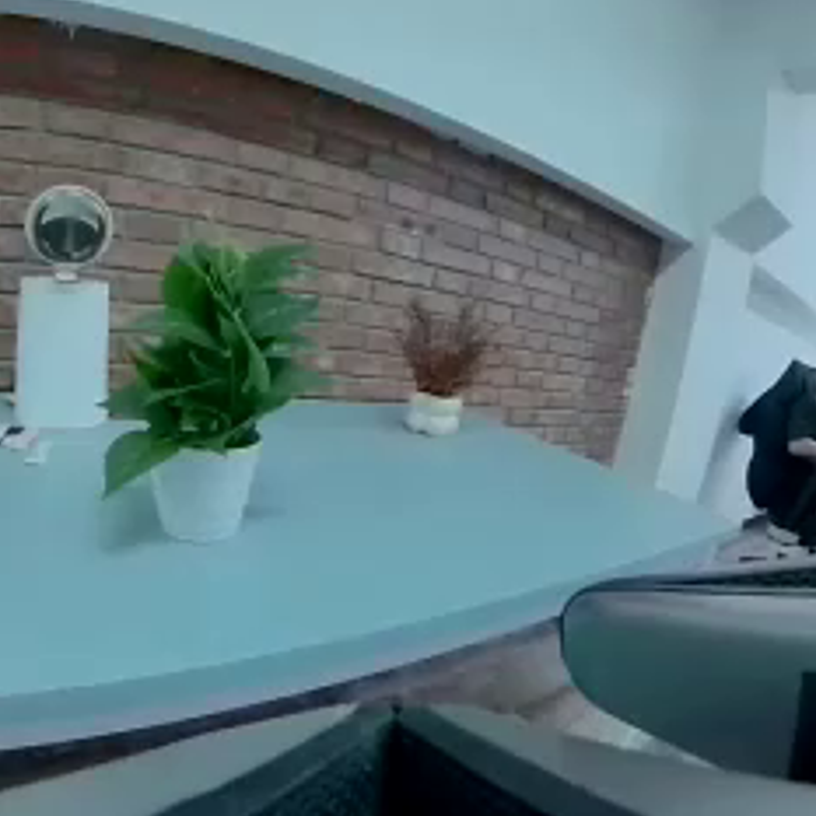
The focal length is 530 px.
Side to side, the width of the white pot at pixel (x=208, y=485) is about 0.077 m.
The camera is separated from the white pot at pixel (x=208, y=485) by 0.439 m.
